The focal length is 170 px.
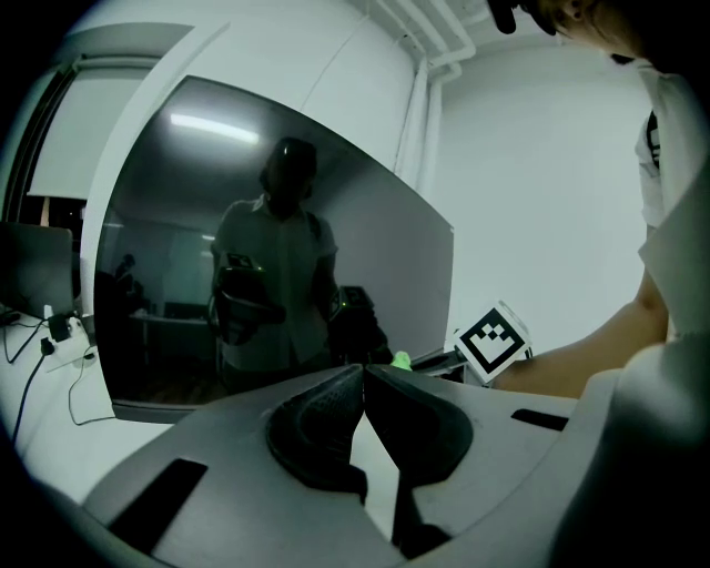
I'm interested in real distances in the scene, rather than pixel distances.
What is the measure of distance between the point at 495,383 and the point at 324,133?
36.9 cm

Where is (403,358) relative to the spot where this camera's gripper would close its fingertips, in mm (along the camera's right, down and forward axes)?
(63, 68, 141)

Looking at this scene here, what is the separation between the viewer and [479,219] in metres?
0.748

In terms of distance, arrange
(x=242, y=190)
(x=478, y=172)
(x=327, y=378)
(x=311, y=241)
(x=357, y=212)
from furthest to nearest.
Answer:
(x=478, y=172) > (x=357, y=212) > (x=311, y=241) > (x=242, y=190) > (x=327, y=378)

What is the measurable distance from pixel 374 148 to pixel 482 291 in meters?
0.879

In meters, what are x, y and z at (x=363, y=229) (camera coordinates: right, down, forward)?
(0.006, -0.075, 0.223)

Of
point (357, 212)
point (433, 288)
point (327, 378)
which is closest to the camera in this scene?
point (327, 378)

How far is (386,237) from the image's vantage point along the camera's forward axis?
254 mm

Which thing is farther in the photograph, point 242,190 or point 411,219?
point 411,219

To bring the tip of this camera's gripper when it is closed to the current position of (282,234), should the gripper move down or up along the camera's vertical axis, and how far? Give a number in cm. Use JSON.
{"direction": "up", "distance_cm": 10.1}

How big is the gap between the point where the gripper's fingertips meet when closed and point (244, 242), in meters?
0.146

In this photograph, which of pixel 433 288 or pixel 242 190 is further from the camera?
pixel 433 288

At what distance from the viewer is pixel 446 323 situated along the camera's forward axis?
16.76 inches

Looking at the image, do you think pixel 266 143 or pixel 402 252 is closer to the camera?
pixel 266 143

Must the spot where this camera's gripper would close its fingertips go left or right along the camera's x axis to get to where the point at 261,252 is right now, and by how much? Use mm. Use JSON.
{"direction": "left", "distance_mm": 99}

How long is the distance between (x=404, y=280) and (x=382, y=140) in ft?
2.689

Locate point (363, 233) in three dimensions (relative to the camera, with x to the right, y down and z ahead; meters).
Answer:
(0.006, -0.068, 0.224)

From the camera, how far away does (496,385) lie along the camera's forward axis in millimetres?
141

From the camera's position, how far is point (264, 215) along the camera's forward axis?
14.3 cm

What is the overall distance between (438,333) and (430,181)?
886mm

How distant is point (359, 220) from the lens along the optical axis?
0.219 m

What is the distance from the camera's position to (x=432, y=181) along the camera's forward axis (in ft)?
2.833

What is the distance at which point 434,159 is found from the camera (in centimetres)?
85.1

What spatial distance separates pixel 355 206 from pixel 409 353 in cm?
28.5

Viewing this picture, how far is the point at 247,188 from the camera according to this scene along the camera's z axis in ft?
0.419

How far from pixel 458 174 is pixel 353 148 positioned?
0.974 m

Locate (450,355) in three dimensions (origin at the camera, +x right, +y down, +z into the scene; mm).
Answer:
(136, 107, 219)
